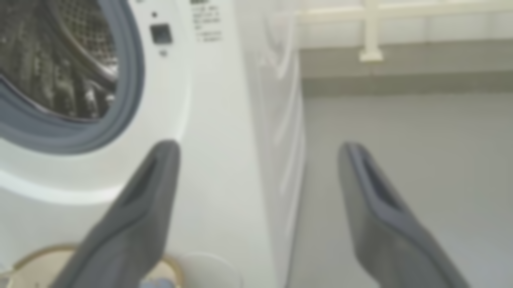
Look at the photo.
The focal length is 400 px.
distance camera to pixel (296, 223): 80.2 cm
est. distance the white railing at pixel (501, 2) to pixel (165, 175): 124.0 cm
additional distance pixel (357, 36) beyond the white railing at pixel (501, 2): 18.8 cm
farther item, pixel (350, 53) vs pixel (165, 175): pixel (350, 53)
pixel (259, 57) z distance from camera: 48.0 cm
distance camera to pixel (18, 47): 62.6 cm
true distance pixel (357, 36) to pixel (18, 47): 95.2 cm
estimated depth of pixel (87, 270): 7.1 cm
